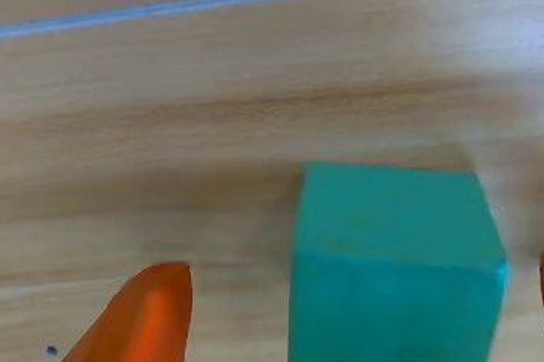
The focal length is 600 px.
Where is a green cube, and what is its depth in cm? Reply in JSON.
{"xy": [401, 265], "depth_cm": 10.8}
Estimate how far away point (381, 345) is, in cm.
11.7
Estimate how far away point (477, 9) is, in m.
0.121
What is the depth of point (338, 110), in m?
0.134
